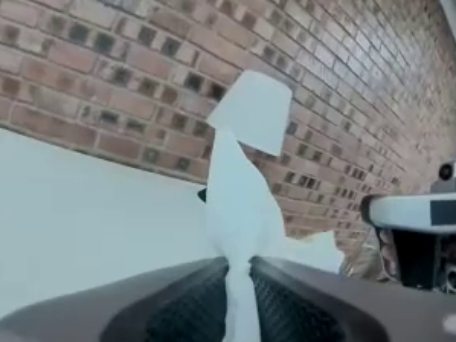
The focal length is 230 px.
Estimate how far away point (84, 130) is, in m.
0.557
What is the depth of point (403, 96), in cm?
114.3
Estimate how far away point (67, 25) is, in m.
0.467
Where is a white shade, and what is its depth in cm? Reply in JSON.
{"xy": [255, 109], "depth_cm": 53.2}
